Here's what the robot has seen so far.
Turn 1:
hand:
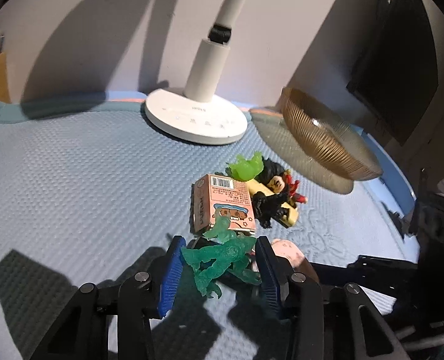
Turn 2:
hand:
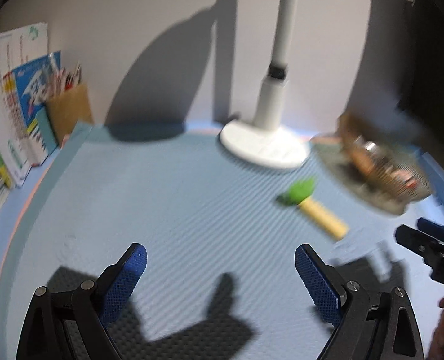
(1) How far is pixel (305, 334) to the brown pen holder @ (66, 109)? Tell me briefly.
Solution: Just about 463 mm.
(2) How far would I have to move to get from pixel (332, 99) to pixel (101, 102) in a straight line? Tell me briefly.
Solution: Around 517 mm.
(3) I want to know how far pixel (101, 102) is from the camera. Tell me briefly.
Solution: 324 mm or so.
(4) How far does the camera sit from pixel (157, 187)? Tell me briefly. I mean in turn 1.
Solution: 167 mm, roughly.
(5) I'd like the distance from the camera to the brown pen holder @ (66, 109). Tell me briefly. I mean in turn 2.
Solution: The camera is 243 mm from the brown pen holder @ (66, 109).
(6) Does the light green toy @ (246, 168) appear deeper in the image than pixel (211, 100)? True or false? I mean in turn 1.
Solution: false
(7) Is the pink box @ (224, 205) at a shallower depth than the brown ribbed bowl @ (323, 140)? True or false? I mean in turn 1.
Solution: true
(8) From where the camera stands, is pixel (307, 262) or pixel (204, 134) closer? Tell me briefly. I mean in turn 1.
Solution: That would be pixel (307, 262).
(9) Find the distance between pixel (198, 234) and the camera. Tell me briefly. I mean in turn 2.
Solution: I'd say 185 mm.
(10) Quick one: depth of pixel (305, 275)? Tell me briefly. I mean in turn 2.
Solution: Approximately 90 mm.
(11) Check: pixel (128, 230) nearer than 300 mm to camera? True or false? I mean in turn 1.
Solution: true
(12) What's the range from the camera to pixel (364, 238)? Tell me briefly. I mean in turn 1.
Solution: Estimated at 230 mm.
